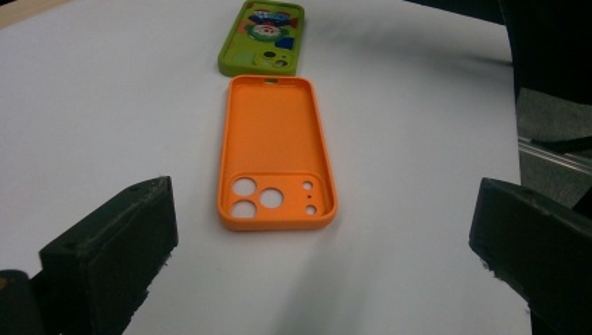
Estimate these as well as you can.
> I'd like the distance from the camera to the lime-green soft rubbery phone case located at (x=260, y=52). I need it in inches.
11.9 in.
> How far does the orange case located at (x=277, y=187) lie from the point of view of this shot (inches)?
8.2 in.
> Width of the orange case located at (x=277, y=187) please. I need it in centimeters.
7.6 cm.
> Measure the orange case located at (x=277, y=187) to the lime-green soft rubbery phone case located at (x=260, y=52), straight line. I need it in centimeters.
16.2 cm.
